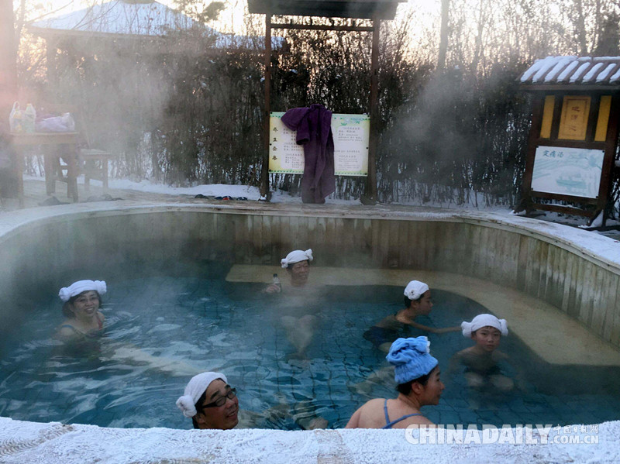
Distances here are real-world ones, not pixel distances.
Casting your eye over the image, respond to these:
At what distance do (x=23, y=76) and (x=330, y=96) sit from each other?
6344 mm

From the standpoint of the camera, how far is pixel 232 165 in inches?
375

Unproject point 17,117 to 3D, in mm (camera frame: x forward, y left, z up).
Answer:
(6539, 3437, 1348)

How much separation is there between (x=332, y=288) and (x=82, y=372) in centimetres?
290

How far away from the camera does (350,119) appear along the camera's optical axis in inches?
326

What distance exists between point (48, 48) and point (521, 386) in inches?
398

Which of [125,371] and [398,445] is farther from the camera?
[125,371]

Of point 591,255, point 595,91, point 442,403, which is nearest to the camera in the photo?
point 442,403

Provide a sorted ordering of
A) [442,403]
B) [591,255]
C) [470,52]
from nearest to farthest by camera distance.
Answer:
1. [442,403]
2. [591,255]
3. [470,52]

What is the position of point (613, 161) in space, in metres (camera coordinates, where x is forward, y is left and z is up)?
(6.67, -3.64, 0.85)

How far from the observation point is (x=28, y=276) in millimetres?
5562

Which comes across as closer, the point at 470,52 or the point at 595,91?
the point at 595,91

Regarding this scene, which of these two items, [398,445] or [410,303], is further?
[410,303]

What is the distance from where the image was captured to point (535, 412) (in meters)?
4.10

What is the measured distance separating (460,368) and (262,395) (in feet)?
5.37

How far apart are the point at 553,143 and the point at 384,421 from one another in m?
5.68

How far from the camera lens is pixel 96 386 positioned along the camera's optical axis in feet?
14.6

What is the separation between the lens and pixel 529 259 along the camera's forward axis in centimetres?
621

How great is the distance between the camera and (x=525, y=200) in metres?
7.51

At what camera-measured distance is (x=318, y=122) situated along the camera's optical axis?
815cm

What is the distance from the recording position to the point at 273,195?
354 inches

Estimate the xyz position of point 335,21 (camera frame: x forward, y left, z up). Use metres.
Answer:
(9.09, -0.41, 3.44)

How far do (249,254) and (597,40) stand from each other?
23.0ft
